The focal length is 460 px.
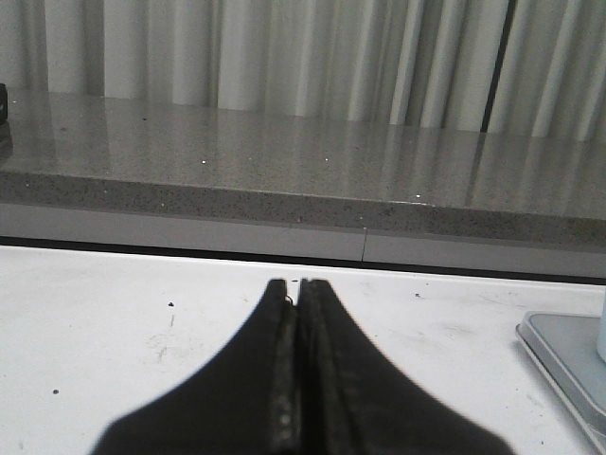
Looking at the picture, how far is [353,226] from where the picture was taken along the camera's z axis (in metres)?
0.586

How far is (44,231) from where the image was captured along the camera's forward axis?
58.1 cm

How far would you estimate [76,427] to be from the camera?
0.326m

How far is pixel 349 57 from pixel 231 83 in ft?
0.980

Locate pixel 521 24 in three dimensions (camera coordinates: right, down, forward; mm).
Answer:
(519, -434, 1117)

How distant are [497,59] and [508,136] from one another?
19.4 centimetres

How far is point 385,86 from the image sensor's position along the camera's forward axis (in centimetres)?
118.1

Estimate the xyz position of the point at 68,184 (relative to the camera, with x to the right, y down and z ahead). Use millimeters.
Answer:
(-280, -26, 558)

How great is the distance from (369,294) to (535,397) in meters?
0.198

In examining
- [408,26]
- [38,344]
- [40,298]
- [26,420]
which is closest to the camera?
[26,420]

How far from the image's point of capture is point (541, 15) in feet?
3.702

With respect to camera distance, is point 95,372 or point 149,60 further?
point 149,60

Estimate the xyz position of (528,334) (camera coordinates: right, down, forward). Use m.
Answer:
(0.211, 0.120, 0.439)

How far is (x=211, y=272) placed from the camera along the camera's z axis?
558 mm

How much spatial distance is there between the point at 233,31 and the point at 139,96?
0.291 m

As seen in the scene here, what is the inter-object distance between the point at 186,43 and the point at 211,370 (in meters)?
1.157

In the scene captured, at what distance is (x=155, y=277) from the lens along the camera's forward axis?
1.754ft

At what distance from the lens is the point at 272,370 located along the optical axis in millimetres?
74

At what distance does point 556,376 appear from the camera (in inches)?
15.36

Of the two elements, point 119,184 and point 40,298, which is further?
point 119,184

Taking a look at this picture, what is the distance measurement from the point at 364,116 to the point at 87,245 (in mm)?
789

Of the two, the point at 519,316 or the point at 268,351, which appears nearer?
the point at 268,351

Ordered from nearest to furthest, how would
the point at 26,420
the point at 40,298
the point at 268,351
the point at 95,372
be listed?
the point at 268,351
the point at 26,420
the point at 95,372
the point at 40,298
